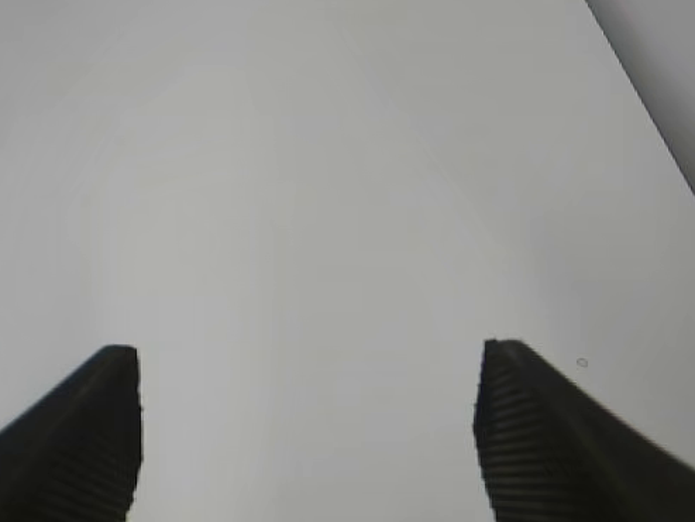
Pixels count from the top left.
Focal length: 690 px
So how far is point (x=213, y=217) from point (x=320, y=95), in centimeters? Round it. 14 cm
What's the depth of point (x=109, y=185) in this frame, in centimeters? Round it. 46 cm
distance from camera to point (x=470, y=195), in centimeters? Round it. 48 cm
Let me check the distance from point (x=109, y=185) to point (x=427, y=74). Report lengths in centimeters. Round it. 26 cm
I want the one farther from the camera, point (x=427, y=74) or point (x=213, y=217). point (x=427, y=74)
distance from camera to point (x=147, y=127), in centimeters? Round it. 49 cm
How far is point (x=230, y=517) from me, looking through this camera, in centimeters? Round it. 34 cm
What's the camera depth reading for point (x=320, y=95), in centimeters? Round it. 53 cm
